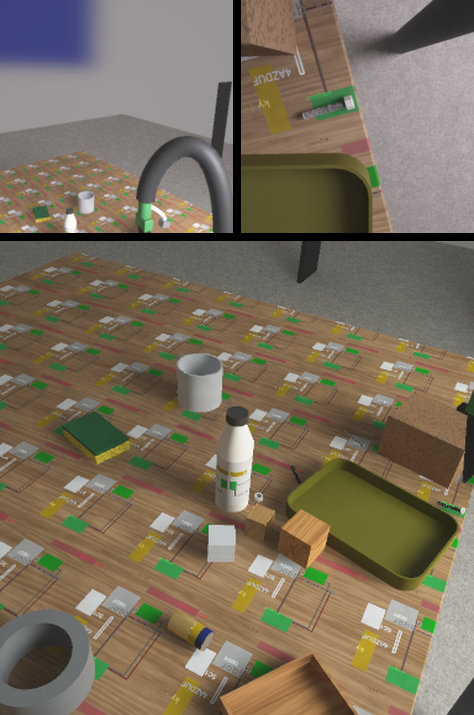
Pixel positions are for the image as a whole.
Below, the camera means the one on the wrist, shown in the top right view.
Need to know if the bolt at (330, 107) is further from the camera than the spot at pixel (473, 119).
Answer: No
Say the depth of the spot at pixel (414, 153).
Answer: Close to 107.1 centimeters.
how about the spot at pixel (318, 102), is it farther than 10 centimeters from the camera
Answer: Yes
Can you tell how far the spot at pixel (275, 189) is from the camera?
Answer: 20.1 centimeters or so.
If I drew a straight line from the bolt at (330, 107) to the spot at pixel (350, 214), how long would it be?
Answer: 9.7 centimeters or so.
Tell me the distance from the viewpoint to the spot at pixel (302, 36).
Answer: About 17.8 centimeters from the camera.
